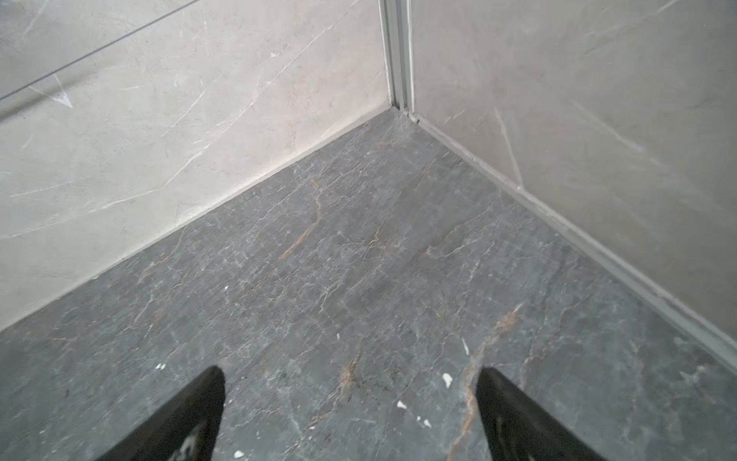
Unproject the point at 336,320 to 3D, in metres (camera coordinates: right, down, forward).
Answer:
(-0.018, 0.095, 0.293)

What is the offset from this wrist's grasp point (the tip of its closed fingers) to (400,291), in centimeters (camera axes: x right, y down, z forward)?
(5.6, 1.4, 19.7)

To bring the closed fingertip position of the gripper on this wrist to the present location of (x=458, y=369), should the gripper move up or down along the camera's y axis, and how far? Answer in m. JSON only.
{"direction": "down", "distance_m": 0.070}

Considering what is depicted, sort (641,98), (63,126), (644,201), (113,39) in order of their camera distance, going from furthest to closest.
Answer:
(63,126) > (113,39) > (644,201) > (641,98)

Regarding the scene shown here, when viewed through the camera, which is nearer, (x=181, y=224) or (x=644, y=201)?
(x=644, y=201)

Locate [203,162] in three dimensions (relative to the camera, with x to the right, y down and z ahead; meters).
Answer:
(-0.243, -0.105, 0.425)

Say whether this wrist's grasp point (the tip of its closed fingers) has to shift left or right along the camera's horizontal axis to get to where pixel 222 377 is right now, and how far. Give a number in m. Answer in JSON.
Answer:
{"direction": "left", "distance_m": 0.041}

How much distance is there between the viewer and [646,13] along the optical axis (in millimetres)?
194

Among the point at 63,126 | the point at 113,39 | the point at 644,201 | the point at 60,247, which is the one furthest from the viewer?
the point at 60,247

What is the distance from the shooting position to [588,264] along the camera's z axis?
0.261 meters

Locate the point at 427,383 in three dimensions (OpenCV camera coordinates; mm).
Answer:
(70, 133, 240)

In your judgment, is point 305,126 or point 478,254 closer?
point 478,254

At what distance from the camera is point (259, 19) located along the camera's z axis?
0.347 meters

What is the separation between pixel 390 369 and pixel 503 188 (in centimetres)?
25.1

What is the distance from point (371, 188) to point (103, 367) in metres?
0.419

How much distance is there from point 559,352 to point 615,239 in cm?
15.7

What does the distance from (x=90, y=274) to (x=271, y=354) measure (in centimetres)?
38.6

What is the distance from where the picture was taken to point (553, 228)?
11.36 inches

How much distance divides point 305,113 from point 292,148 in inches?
2.53

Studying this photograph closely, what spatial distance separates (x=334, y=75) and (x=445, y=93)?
18.8 centimetres

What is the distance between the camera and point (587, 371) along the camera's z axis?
0.217 m

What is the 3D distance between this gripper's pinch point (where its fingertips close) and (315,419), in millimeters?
195

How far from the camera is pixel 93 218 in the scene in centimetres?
40.3

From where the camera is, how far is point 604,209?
11.33 inches

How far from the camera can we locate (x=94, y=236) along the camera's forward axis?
419 mm

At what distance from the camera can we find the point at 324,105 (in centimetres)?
46.0

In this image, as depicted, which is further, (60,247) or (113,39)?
(60,247)
